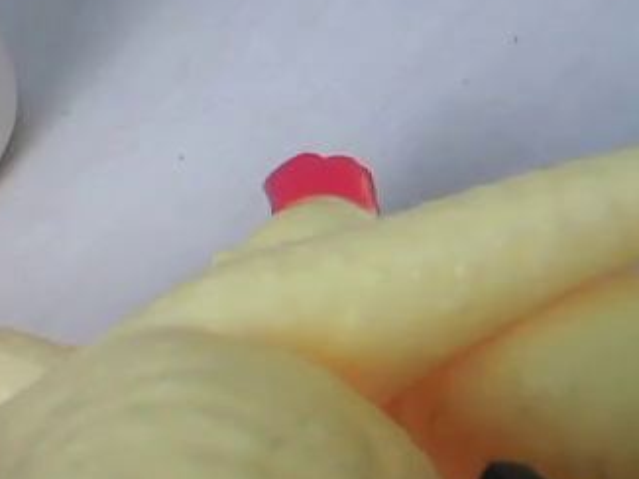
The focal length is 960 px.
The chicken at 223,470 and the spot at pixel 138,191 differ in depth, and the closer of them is the chicken at 223,470.
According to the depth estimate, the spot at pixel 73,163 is 30.4 cm from the camera.
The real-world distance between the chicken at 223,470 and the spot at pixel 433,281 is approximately 4.0 cm.
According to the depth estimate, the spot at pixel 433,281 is 11.9 cm from the camera.
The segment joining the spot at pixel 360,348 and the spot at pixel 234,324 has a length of 1.5 cm.
